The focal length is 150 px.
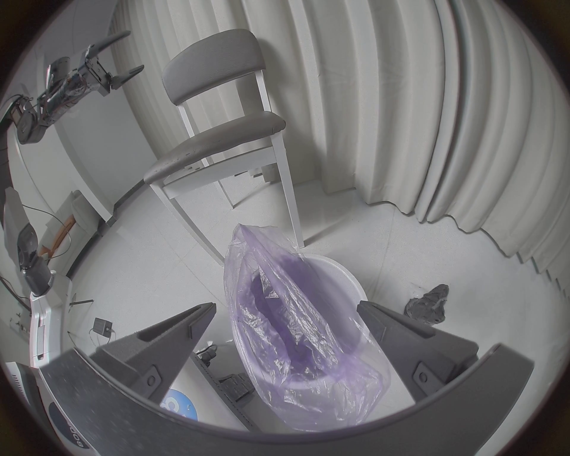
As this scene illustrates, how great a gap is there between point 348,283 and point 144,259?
1.119 meters

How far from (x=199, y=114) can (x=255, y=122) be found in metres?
0.954

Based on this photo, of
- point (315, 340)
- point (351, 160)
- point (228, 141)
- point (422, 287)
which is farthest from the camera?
point (351, 160)

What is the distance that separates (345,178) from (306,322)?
0.682 metres

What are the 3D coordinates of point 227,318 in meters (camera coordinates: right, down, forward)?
(-0.194, 0.302, 0.456)

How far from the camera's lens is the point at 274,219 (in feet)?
2.378

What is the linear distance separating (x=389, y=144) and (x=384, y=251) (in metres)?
0.385

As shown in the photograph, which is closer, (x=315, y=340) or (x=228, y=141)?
(x=315, y=340)

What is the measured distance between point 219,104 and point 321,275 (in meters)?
1.042

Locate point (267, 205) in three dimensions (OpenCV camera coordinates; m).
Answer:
(-0.092, -0.125, 0.808)

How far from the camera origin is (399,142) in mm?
421

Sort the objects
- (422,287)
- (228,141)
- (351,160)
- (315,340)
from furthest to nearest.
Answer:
(351,160), (422,287), (228,141), (315,340)

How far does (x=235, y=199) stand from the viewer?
0.915m

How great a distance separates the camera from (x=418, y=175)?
42.1 cm

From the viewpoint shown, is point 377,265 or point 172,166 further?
point 377,265

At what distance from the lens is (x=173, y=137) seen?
132.0cm

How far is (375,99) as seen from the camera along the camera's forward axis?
342 millimetres

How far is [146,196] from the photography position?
1.481 metres

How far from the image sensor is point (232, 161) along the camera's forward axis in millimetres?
311

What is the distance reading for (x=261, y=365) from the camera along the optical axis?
0.166 metres

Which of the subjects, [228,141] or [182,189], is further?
[182,189]

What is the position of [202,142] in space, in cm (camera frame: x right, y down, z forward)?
(-17.9, -18.8, 28.4)

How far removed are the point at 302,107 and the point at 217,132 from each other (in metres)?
0.465
